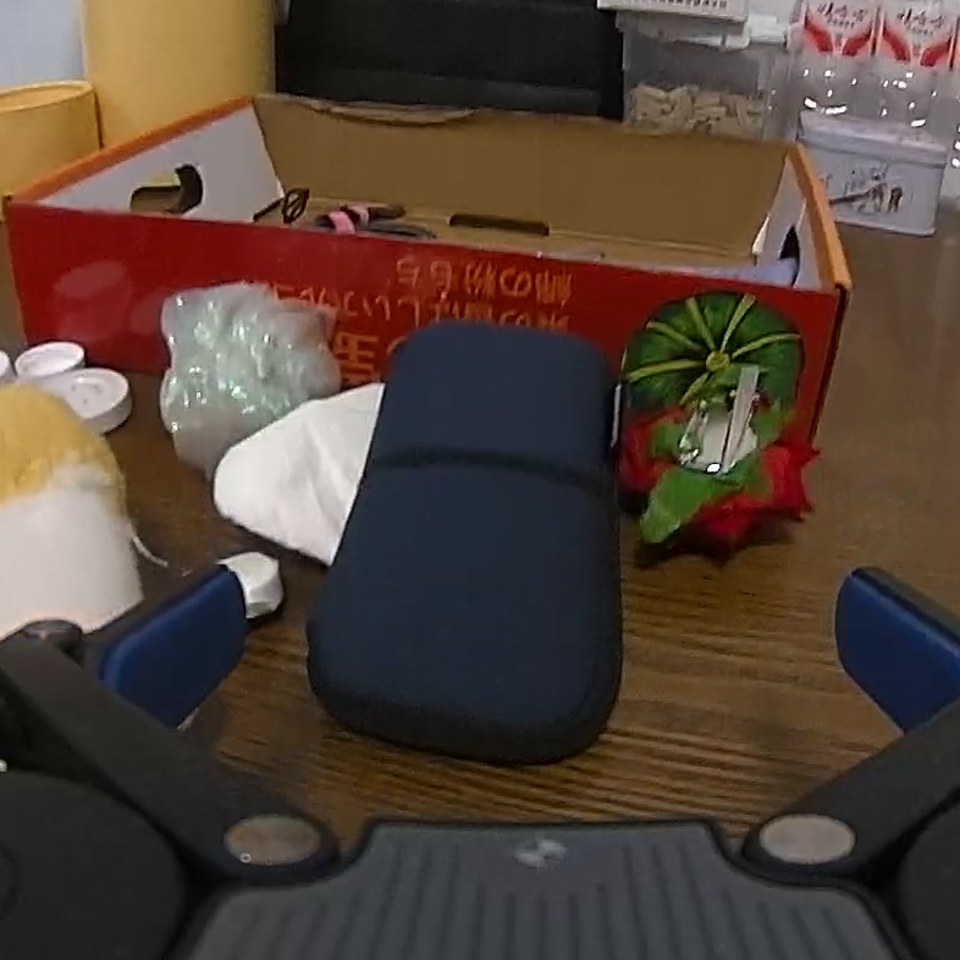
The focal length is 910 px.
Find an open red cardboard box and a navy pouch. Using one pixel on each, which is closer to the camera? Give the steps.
Open red cardboard box: pixel (348, 309), depth ≈ 30.9 cm
Navy pouch: pixel (476, 541), depth ≈ 21.3 cm
Depths: 21.3 < 30.9
Closer: navy pouch
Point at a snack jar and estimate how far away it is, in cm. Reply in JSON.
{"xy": [690, 77], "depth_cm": 59.5}
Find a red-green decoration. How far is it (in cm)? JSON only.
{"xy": [715, 443], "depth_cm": 26.5}
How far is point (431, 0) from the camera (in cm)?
63.0
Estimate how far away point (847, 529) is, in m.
0.28
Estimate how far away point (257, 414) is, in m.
0.27
